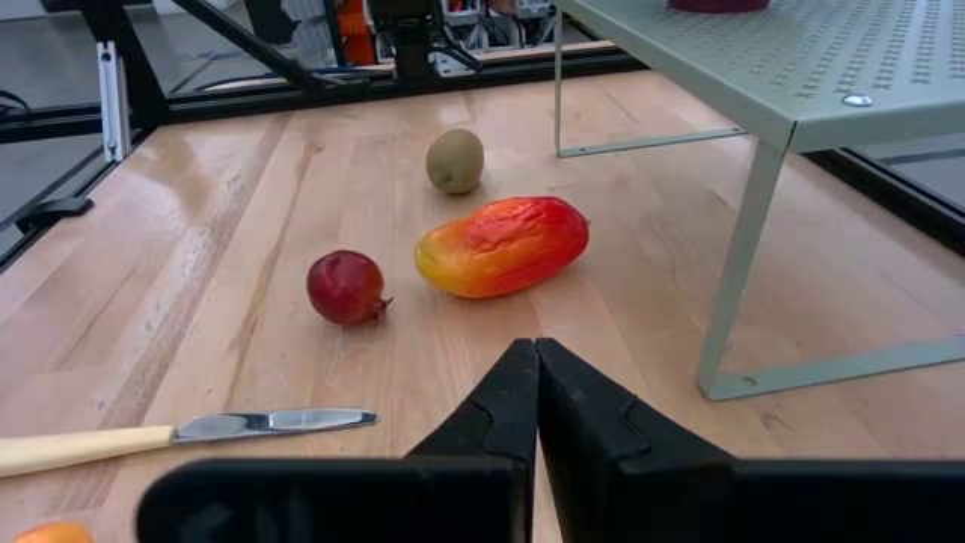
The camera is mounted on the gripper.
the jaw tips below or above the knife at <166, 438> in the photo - above
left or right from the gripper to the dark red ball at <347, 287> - left
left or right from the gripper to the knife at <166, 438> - left
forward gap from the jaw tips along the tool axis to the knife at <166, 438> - 11.4 centimeters
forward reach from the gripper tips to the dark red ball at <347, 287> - 18.5 centimeters
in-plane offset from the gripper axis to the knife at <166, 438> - left 18.2 centimeters / down 11.8 centimeters
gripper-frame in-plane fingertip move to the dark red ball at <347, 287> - left 9.8 centimeters / down 6.0 centimeters
